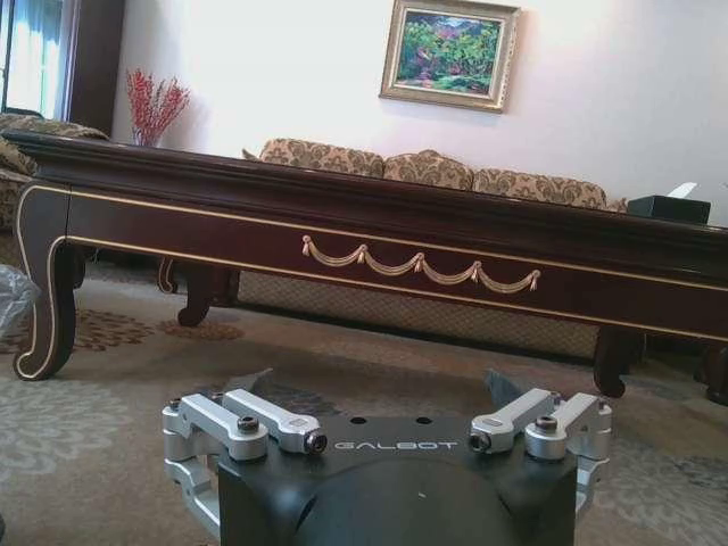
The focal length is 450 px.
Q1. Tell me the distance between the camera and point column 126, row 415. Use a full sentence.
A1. The distance between the lens and point column 126, row 415 is 0.84 m.

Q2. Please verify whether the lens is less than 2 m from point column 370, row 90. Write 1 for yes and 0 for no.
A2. 0

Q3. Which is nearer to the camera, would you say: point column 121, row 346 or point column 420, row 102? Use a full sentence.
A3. Of the two, point column 121, row 346 and point column 420, row 102, the one nearest the camera is point column 121, row 346.

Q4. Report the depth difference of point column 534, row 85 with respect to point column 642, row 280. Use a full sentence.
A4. The distance from the camera to point column 534, row 85 minus the distance to point column 642, row 280 comes out to 1.98 m.

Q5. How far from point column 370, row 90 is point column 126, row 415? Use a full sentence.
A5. Point column 126, row 415 and point column 370, row 90 are 2.58 m apart.

